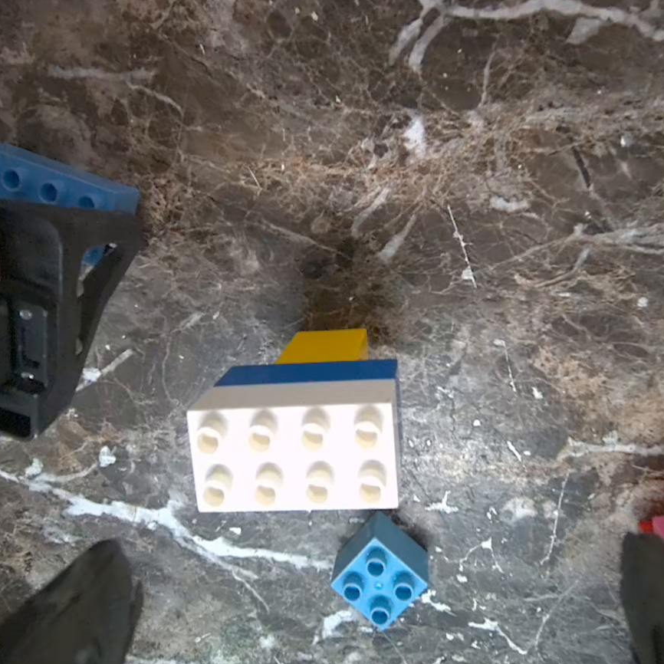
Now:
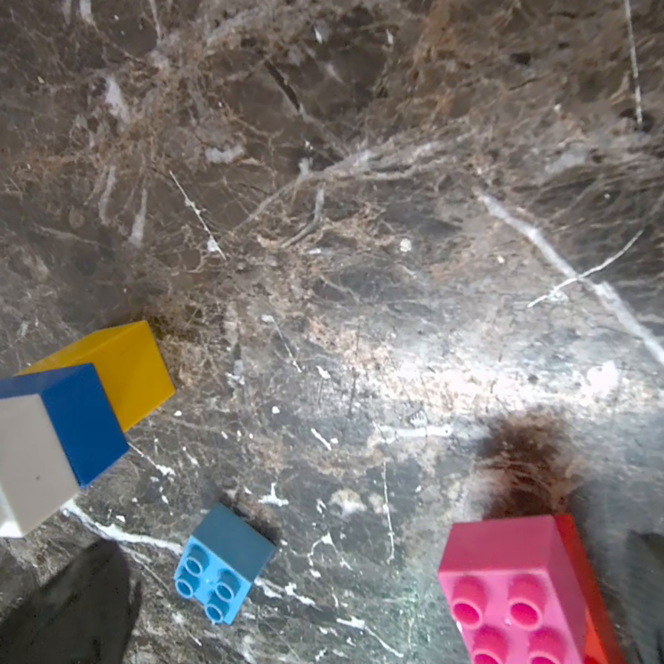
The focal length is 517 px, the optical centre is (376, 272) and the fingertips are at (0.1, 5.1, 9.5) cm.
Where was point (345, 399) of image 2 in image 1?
[549, 417]
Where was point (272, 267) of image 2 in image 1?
[520, 301]
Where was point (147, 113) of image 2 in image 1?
[444, 156]
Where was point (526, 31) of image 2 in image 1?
out of view
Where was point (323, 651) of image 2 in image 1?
[442, 658]
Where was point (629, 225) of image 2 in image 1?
out of view
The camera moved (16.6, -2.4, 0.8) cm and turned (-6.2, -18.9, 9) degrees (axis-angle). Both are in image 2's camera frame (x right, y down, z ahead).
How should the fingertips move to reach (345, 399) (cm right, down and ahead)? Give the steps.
Match in image 1: (549, 417)
Lens distortion: small
With the camera's turn undone = (549, 417) rotated by (6.2, 18.9, -9) degrees = (785, 332)
Shift in x = 785 − 345 = 440 px
Pixels from centre = 785 − 376 = 409 px
Depth = (focal length × move right − pixels from centre × move ahead) / shift = (517 × 16.6 − 409 × 0.8) / 440 = (8582.2 − 327.2) / 440 = 8255 / 440 = 18.8 cm
Right of the camera ≈ -1.1 cm
Down from the camera ≈ 4.3 cm
From the fingertips = (right, down, depth) − fingertips = (-1.1, 4.3, 18.8) − (0.1, 5.1, 9.5) = (-1.2, -0.8, 9.3) cm
If I closed now, would that point be between the fingertips? no
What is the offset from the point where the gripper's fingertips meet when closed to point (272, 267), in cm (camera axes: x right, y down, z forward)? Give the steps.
Match in image 1: (520, 301)
Lens distortion: small
With the camera's turn undone = (520, 301) rotated by (6.2, 18.9, -9) degrees = (730, 203)
Shift in x = 730 − 272 = 458 px
Pixels from centre = 730 − 376 = 354 px
Depth = (focal length × move right − pixels from centre × move ahead) / shift = (517 × 16.6 − 354 × 0.8) / 458 = (8582.2 − 283.2) / 458 = 8299 / 458 = 18.1 cm
Right of the camera = (x − centre x) × depth / focal length = (272 − 376) × 18.1 / 517 = -3.6 cm
Down from the camera = (y − centre y) × depth / focal length = (267 − 272) × 18.1 / 517 = -0.2 cm
From the fingertips = (right, down, depth) − fingertips = (-3.6, -0.2, 18.1) − (0.1, 5.1, 9.5) = (-3.7, -5.3, 8.6) cm
If I closed now, would that point be between the fingertips? no
